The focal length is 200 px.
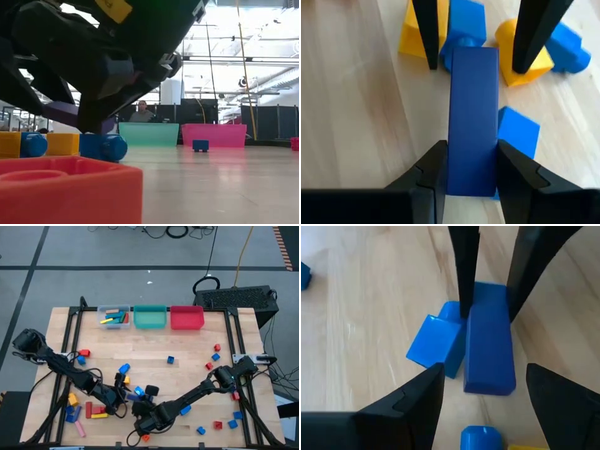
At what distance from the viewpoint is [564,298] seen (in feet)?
0.538

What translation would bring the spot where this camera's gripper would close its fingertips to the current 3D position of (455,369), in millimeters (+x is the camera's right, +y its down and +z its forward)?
(-15, 5, 51)

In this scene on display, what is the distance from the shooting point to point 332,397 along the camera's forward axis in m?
0.198

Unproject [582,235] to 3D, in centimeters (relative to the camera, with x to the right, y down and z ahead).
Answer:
(12.4, -9.8, 18.0)

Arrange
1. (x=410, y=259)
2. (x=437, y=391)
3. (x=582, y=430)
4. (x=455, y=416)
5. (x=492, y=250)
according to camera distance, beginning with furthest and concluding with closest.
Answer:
(x=410, y=259) > (x=492, y=250) > (x=455, y=416) > (x=437, y=391) > (x=582, y=430)

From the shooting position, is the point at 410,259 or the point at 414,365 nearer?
the point at 414,365

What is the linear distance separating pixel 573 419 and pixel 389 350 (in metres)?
0.168

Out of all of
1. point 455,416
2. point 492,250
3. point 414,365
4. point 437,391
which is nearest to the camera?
point 437,391

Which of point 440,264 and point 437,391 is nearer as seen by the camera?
point 437,391

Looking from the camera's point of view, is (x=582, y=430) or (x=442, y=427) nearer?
(x=582, y=430)

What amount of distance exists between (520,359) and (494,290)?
0.197 ft

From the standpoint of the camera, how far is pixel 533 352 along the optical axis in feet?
0.515

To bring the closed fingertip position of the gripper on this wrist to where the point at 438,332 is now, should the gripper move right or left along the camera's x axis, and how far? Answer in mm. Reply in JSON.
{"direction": "left", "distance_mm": 28}

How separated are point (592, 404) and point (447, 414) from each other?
0.118 metres

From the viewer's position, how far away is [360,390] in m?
0.191

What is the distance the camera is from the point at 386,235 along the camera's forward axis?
0.262m

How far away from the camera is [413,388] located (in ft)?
0.252

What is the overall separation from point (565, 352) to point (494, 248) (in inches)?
4.89

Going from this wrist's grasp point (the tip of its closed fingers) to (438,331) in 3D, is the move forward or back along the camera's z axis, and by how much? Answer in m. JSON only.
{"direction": "forward", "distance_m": 0.046}

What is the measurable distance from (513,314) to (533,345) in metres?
0.045

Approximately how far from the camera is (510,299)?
12.5 cm

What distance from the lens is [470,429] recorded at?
0.128 metres

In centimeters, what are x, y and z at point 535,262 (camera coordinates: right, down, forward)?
(4.7, -4.2, 10.8)

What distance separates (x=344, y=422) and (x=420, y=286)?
0.629 ft

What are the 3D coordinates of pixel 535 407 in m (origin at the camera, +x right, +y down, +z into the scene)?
(0.041, 0.033, 0.092)

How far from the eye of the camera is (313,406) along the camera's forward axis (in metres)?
0.200

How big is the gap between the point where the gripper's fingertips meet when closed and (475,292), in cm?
5.7
